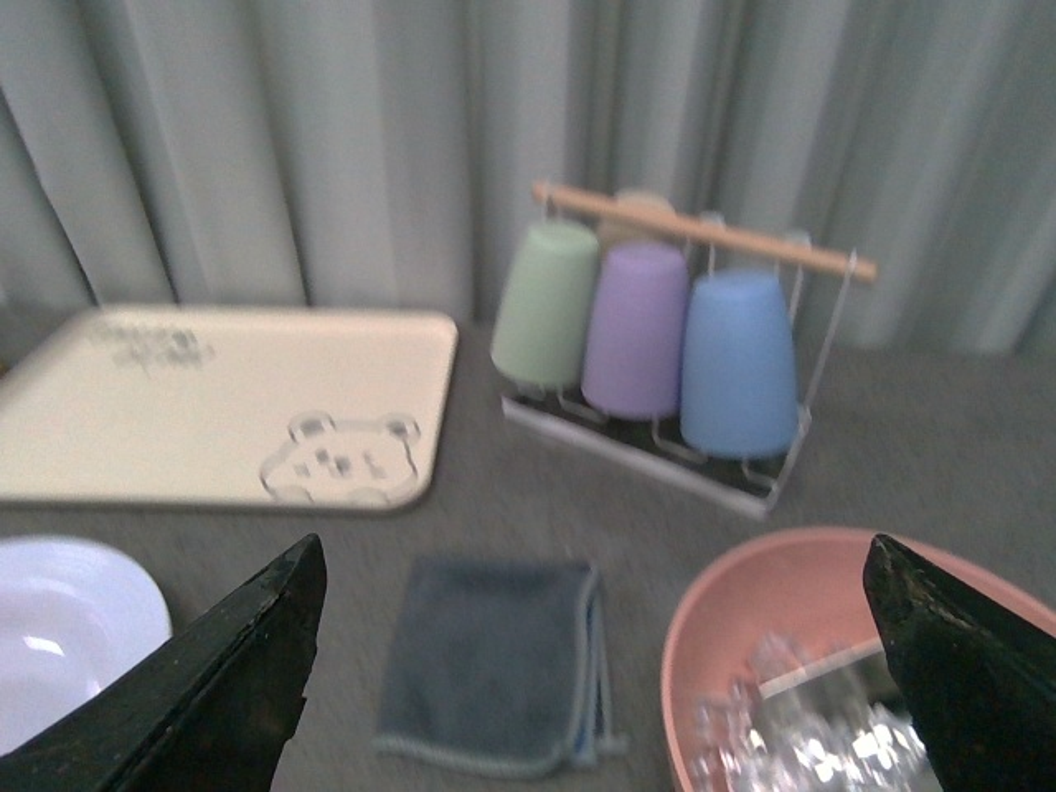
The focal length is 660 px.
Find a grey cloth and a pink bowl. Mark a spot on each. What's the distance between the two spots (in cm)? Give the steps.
Grey cloth: at (497, 675), depth ≈ 36.2 cm
Pink bowl: at (789, 581), depth ≈ 33.6 cm
Offset across the image ≈ 16.2 cm
Depth offset = 36.2 − 33.6 = 2.6 cm
Total distance = √(offset across the image² + depth offset²) = √(16.2² + 2.6²) = 16.4 cm
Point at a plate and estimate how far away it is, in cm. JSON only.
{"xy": [83, 611], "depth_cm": 37.5}
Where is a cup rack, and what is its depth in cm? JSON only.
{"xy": [647, 446], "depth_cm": 52.0}
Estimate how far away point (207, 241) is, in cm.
63.0
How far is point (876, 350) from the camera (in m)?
0.671
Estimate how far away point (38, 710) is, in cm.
34.9
